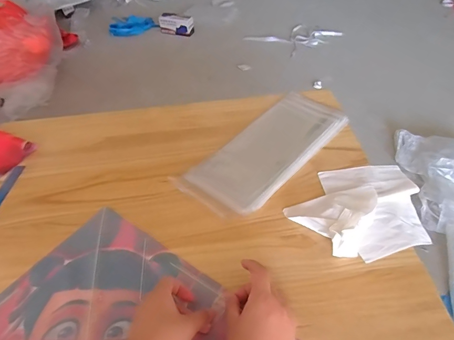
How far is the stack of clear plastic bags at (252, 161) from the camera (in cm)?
66.3
